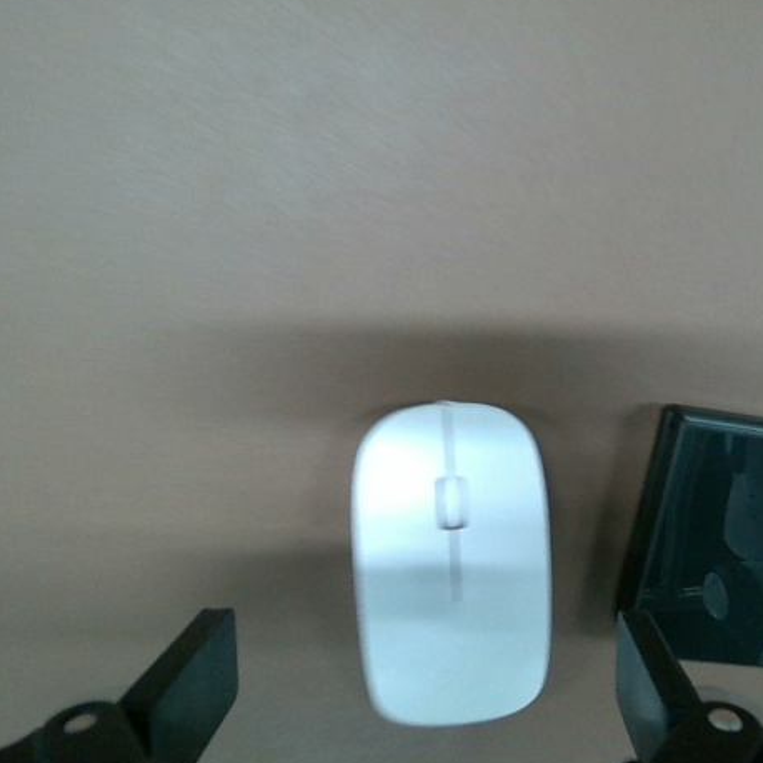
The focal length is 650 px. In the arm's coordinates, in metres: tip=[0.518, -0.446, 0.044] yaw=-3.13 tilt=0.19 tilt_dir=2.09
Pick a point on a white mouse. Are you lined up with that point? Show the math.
White mouse: pixel (453, 558)
Spot straight below the gripper: (424, 561)
Offset right in the image ≈ 0.009 m
Offset up in the image ≈ 0.000 m
Image right, in the arm's axes = (cos(yaw), sin(yaw)) = (cos(-3.13), sin(-3.13)) = (-1.000, -0.012)
Image up, in the arm's axes = (-sin(yaw), cos(yaw)) = (0.012, -1.000)
Move = offset right × image right + offset up × image up = 0.009 × (-1.000, -0.012) + 0.000 × (0.012, -1.000) = (-0.009, 0.000) m
Goal = tip + move = (0.518, -0.446) + (-0.009, 0.000) = (0.509, -0.446) m
Length of the move = √((-0.009)² + 0.000²) = 0.009 m
Lined up (within 0.02 m)? 0.009 < 0.02, so yes
